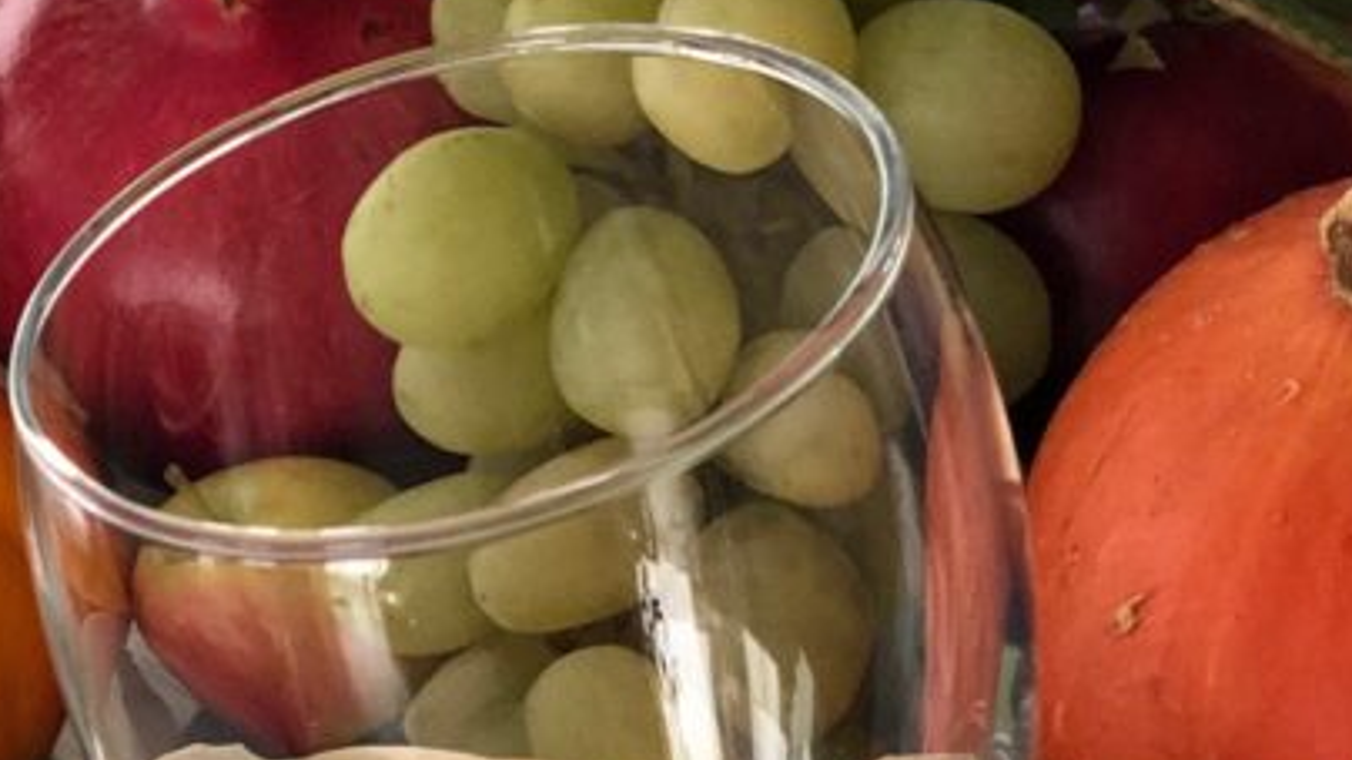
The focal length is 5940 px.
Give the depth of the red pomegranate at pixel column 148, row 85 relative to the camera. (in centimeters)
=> 83.0 centimeters or so.
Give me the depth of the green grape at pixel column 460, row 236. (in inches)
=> Roughly 26.0 inches.
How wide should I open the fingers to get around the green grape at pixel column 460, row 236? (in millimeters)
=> My estimate is 23 millimeters.
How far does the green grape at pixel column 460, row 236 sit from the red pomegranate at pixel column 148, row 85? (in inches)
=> Roughly 6.8 inches in a straight line.
